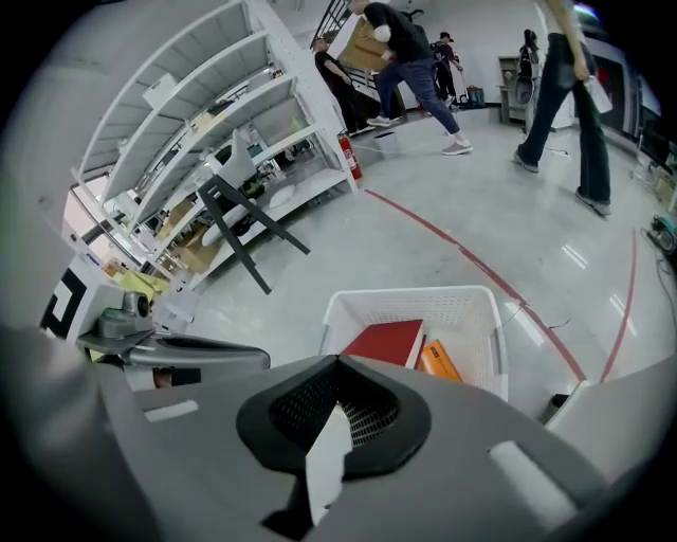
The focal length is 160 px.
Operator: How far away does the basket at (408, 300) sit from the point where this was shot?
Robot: approximately 34.7 centimetres
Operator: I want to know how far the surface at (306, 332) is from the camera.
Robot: approximately 62.9 centimetres
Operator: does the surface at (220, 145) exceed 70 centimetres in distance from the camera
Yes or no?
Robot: yes
